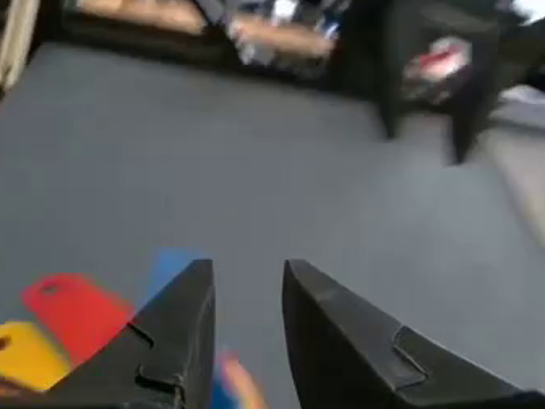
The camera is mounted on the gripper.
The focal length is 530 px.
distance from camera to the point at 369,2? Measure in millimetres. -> 274mm
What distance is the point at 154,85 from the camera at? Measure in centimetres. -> 56.3cm
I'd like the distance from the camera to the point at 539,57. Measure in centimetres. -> 28.8cm
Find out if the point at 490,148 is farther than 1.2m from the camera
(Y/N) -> N
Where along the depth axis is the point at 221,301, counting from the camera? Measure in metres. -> 0.370m
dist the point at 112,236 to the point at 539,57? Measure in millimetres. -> 290mm
